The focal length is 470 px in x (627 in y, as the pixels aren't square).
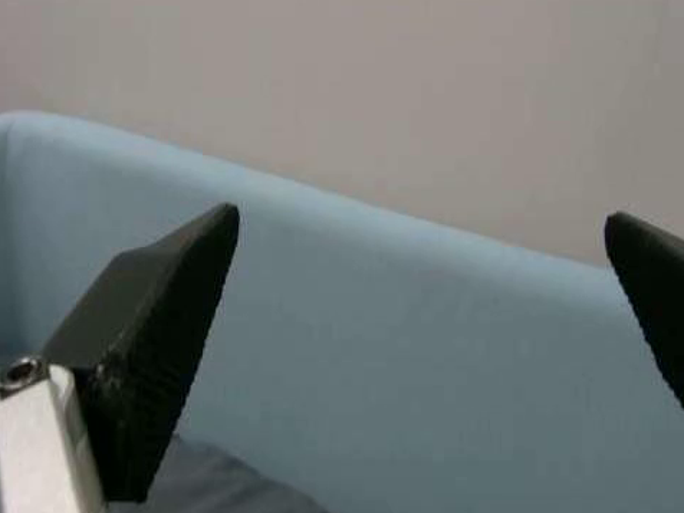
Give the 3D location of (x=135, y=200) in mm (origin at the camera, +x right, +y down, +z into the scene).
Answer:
(-213, -45, 502)

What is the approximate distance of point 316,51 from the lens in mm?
525

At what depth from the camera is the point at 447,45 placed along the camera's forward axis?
484 millimetres

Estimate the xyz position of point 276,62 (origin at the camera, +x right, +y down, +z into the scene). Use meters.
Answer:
(-0.075, -0.171, 0.546)

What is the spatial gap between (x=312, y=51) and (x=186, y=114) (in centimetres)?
18.4

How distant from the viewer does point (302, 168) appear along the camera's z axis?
548 mm

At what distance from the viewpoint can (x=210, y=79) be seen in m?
0.585

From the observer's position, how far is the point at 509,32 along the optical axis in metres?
0.456

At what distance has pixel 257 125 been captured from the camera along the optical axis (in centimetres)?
56.0

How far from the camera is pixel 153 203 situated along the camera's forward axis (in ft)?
1.605

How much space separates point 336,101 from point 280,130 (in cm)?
7.3

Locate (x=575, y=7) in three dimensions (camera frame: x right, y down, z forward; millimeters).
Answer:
(226, -180, 421)

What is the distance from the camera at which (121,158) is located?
0.517m

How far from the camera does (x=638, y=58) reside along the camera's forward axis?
1.353 feet

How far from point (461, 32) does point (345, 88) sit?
0.443ft

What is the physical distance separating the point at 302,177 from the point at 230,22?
172mm
